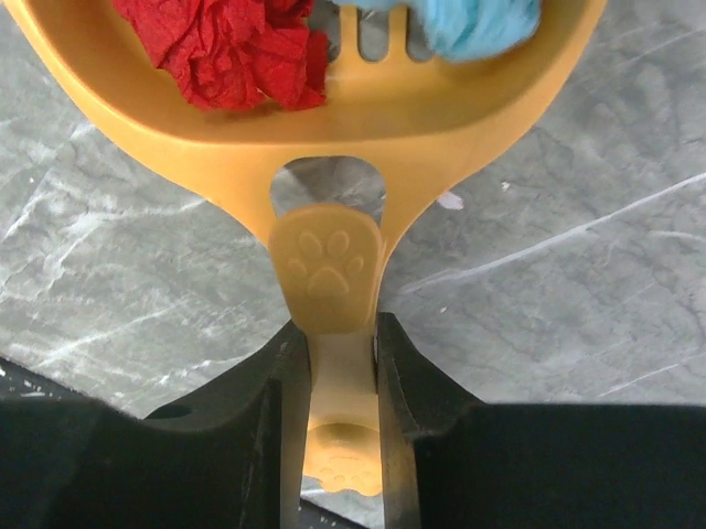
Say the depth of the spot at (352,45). 10.2 centimeters
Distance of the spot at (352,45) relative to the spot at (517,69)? 3.5 centimeters
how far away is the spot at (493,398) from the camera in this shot 17.7 centimeters
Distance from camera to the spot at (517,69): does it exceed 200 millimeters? No
